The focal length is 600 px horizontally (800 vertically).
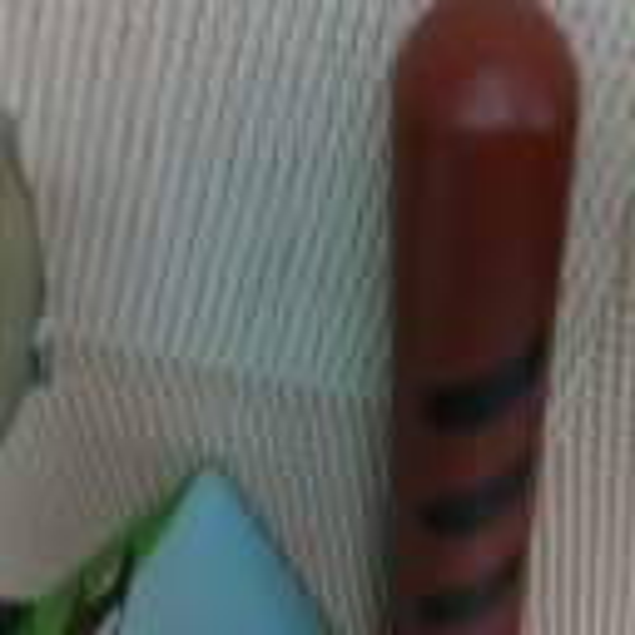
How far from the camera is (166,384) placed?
0.087 m

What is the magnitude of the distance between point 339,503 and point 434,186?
4.7 centimetres

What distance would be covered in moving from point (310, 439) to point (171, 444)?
0.83 inches

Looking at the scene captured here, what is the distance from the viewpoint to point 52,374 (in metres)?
0.087

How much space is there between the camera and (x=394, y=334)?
7.4 centimetres

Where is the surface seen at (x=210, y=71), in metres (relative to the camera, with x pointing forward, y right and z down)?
(0.072, -0.013, -0.022)

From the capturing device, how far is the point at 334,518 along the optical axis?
97 mm

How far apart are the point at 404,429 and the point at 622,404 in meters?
0.033

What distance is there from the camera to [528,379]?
0.070 m

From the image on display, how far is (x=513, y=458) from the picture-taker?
7.3 cm

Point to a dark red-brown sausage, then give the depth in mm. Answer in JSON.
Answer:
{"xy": [483, 324], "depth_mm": 66}

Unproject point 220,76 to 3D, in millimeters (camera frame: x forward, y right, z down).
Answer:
(72, -11, -22)

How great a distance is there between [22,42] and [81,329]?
0.094 feet

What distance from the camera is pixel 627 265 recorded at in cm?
7.7

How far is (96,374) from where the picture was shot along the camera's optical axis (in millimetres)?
87
